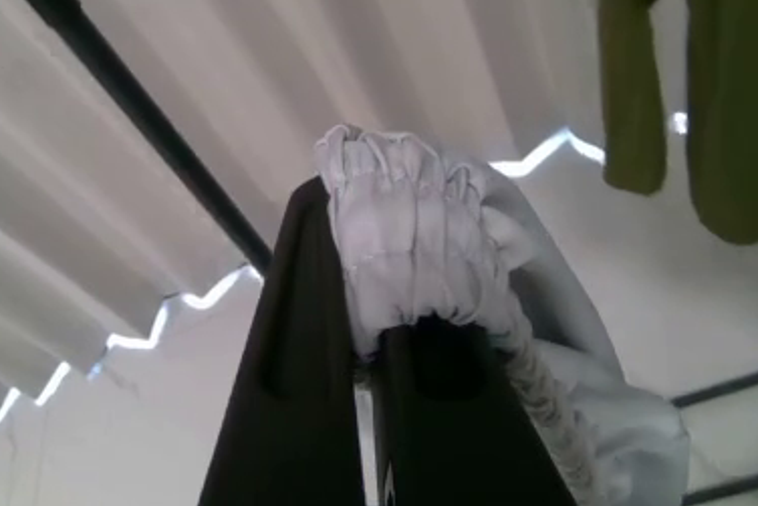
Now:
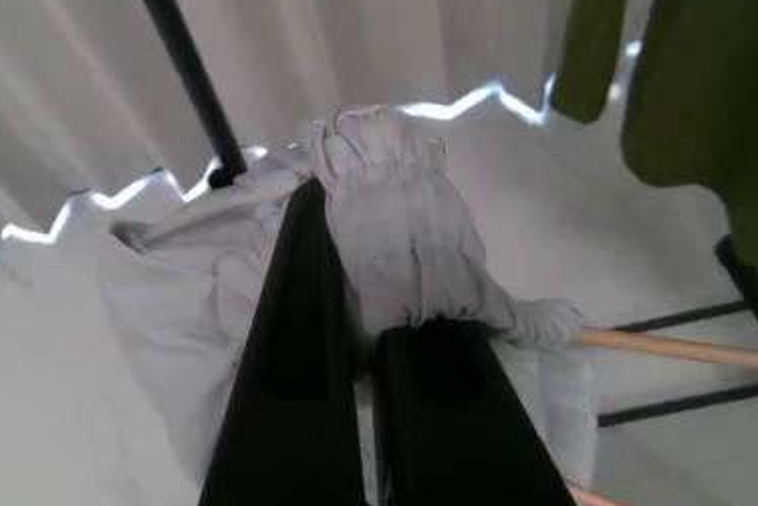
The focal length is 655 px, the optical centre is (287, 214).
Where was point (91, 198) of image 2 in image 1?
[184, 300]
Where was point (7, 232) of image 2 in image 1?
[111, 342]
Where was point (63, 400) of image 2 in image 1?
[176, 505]
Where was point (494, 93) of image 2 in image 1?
[567, 142]
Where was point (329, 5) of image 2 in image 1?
[381, 86]
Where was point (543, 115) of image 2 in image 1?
hidden
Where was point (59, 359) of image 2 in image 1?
[169, 463]
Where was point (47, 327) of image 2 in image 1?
[155, 432]
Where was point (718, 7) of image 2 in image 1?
out of view
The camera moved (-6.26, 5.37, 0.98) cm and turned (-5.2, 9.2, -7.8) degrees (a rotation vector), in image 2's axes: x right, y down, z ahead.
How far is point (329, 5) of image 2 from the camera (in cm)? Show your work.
Match in image 1: (381, 86)
Lens distortion: small
Corrected for the turn = (381, 86) rotated by (5.2, -9.2, 7.8) degrees = (297, 32)
Disparity in x = 297 - 329 = -32 px
Pixels from centre = 297 - 287 = 10 px
Depth = (focal length · move right - pixels from centre · move ahead) / disparity = (655 · (-6.26) - 10 · 0.98) / (-32) = (-4100.3 - 9.8) / (-32) = -4110.1 / (-32) = 128.4 cm
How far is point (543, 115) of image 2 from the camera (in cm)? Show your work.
Match in image 1: hidden, so can't triangulate
Estimated depth ≈ 146.6 cm
